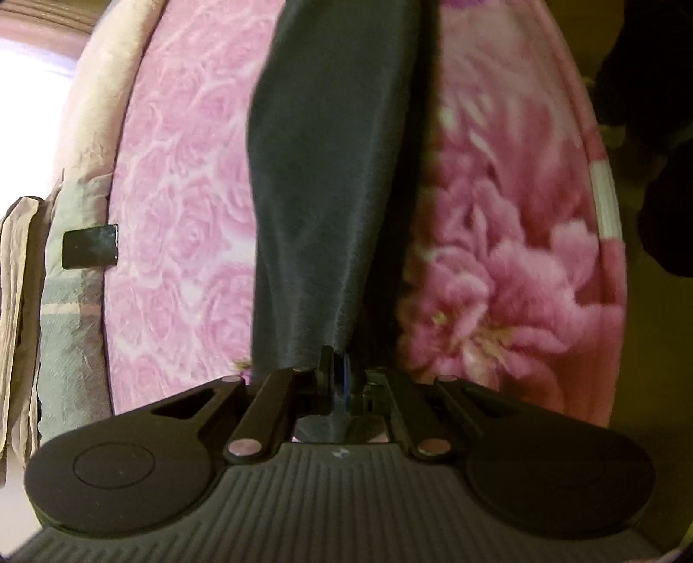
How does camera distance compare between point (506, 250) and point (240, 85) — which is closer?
point (506, 250)

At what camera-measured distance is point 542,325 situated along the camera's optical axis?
0.154 metres

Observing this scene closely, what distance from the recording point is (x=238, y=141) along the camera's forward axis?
28.7cm

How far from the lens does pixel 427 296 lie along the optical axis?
0.188 metres

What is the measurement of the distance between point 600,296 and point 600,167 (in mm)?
77

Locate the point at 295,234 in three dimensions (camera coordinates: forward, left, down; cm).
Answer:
(22.0, 3.6, -3.9)

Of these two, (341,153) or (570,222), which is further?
(341,153)

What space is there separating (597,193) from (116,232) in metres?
0.624

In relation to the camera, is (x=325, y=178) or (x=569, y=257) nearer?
(x=569, y=257)

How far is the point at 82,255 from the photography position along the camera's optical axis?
0.432m

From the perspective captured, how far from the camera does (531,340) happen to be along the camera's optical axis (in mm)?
157

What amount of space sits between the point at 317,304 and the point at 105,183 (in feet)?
1.871

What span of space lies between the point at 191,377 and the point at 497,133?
36.9cm

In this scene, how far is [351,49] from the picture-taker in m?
0.191

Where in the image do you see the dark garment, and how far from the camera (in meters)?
(334, 173), 0.210 meters

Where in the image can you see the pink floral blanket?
[182,195]

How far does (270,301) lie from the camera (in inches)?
9.63

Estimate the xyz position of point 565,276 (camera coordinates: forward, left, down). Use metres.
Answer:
(0.149, -0.119, -0.008)

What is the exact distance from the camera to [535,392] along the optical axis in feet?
0.505
